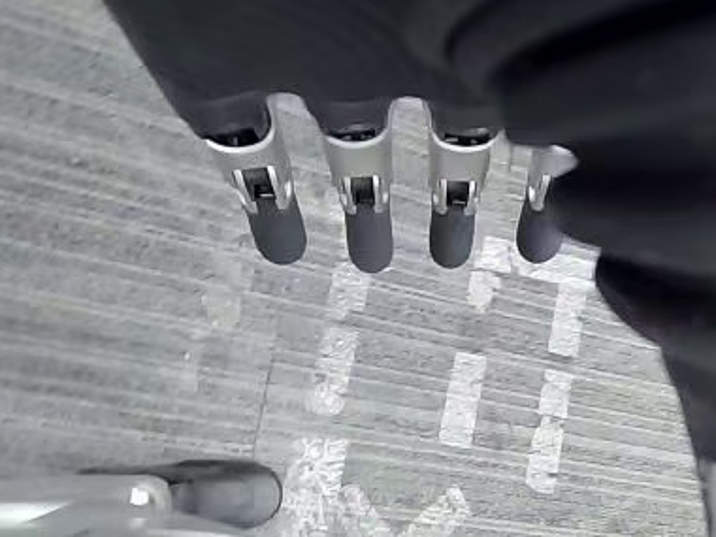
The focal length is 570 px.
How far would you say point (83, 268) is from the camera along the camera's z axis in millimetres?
621

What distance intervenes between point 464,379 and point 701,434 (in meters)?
0.60

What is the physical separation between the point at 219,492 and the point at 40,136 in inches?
15.39

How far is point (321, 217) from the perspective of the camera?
0.66 m

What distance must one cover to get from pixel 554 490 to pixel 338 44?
0.67 metres

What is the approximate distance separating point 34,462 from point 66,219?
23.3cm

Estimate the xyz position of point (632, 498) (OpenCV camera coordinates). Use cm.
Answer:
(33.9, 28.6, 64.4)

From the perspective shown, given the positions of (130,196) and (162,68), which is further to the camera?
(130,196)

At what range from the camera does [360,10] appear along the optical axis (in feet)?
0.24

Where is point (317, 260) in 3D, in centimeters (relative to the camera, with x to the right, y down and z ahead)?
(-4.1, -0.8, 64.9)

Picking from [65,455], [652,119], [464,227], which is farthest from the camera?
[65,455]

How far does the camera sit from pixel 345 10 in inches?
2.92

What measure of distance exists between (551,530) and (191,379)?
1.436 feet

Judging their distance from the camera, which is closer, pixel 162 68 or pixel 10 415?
pixel 162 68

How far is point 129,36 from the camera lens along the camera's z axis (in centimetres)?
9.2

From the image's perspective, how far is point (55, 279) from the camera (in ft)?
2.02

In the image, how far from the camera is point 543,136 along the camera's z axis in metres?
0.07

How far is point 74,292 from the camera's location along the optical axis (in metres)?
0.62

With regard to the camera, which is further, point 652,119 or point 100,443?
point 100,443

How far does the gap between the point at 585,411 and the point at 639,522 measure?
157 mm

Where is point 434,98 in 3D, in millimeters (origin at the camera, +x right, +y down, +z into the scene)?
(12, -25, 85)

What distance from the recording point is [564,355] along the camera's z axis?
26.20 inches

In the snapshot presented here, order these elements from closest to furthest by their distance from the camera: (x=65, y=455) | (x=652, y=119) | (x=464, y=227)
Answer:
(x=652, y=119) → (x=464, y=227) → (x=65, y=455)
